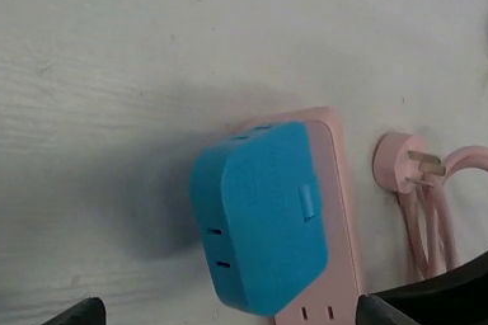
Input: If you faced the camera, which of your ears, right or left, would be nearer to the plug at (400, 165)?
Output: left
Input: If the blue adapter were shoved sideways into the plug, which side of the blue adapter would take the hit, right or left, as the camera sees it?
Output: right
Input: When painting this scene from back to front, would the blue adapter be painted before the plug?
Output: no
Input: Suppose the plug were placed in the blue adapter's spot. Would it appear larger in the camera image than it does now?
Output: yes
